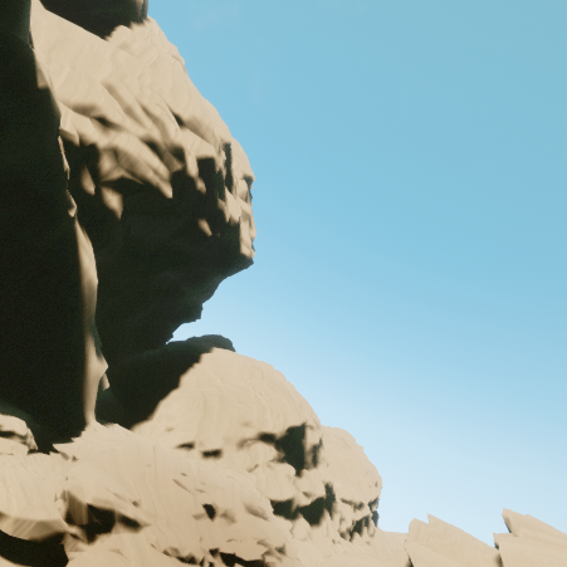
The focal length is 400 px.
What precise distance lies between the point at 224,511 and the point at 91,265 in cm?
1482

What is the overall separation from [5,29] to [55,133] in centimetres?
393

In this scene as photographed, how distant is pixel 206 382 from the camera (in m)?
31.6

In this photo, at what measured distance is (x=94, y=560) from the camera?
463 inches

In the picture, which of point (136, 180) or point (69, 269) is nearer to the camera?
point (69, 269)

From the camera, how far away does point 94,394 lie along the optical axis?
21532 millimetres

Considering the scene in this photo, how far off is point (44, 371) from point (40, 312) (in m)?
2.89

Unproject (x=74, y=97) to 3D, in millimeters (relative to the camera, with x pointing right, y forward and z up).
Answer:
(-11566, 23131, 10125)

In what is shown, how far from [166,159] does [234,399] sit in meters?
18.2

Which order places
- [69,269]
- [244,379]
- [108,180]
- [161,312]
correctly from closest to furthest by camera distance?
[69,269] < [108,180] < [244,379] < [161,312]

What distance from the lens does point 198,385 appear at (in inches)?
1222

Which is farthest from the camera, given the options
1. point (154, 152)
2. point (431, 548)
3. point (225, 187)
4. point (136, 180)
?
point (225, 187)

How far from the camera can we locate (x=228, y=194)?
42.2 meters

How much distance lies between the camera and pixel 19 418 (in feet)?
51.7

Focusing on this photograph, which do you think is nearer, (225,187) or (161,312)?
(161,312)

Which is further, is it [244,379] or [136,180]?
[244,379]

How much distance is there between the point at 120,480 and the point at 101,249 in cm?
1459

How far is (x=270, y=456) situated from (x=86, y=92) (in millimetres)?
26484

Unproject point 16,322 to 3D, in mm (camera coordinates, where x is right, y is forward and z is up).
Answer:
(-12437, 18447, -1892)

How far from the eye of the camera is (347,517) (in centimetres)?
4055

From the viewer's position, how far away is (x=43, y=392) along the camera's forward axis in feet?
61.5

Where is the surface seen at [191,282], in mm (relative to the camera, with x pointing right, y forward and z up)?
(-8926, 38917, -68)

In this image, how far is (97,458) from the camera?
1480 cm
